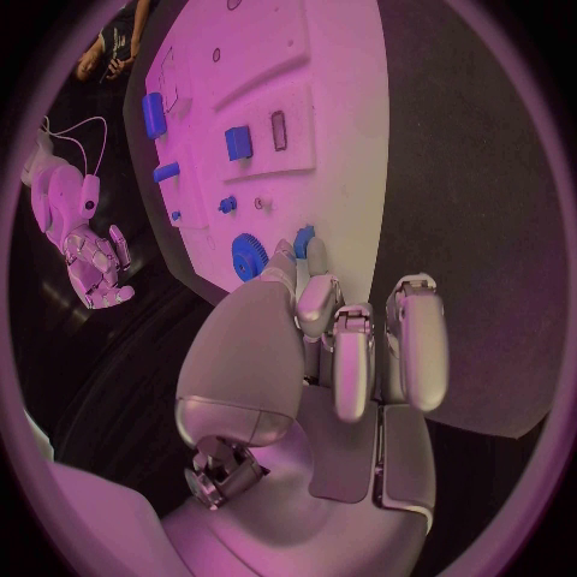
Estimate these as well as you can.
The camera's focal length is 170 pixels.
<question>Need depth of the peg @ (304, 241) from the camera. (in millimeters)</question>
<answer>143 millimeters</answer>
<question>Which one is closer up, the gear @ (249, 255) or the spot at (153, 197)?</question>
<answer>the gear @ (249, 255)</answer>
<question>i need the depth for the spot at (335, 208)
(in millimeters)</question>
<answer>132 millimeters</answer>
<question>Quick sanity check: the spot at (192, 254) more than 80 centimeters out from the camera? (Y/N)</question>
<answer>N</answer>
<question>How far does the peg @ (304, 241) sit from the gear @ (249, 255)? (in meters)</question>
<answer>0.10 meters</answer>
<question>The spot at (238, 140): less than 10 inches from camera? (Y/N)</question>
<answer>Y</answer>
